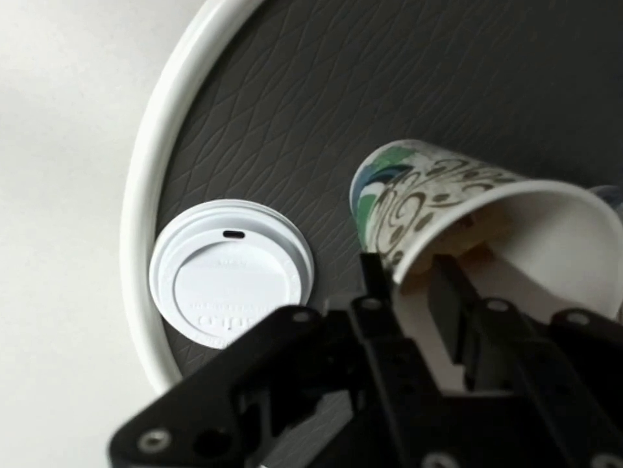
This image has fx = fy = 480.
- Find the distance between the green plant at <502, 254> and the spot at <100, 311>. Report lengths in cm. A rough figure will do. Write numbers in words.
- can't see any green plant
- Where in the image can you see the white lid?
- <232, 273>
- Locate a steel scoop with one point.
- can't see any steel scoop
